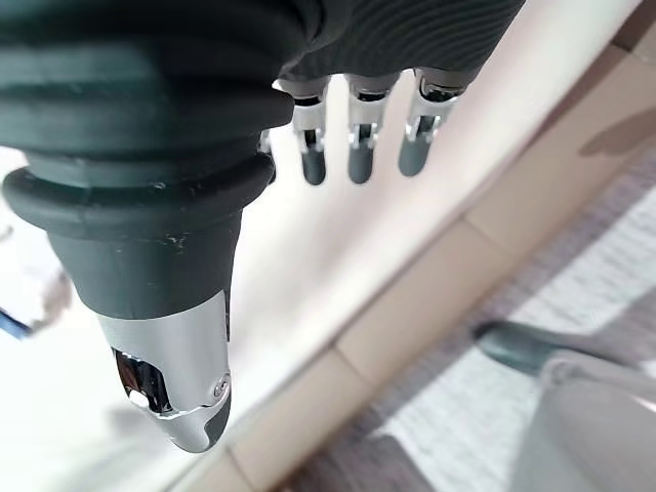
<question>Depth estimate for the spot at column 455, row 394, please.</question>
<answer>~524 millimetres</answer>
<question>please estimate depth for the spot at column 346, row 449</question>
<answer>~579 millimetres</answer>
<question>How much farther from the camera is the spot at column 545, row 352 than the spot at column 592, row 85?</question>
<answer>~163 millimetres</answer>
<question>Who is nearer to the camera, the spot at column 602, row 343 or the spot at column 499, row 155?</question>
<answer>The spot at column 499, row 155</answer>
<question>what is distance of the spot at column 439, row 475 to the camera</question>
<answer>~512 millimetres</answer>
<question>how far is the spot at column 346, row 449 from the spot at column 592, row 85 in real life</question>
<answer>~611 millimetres</answer>
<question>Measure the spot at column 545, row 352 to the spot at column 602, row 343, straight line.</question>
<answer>~79 millimetres</answer>
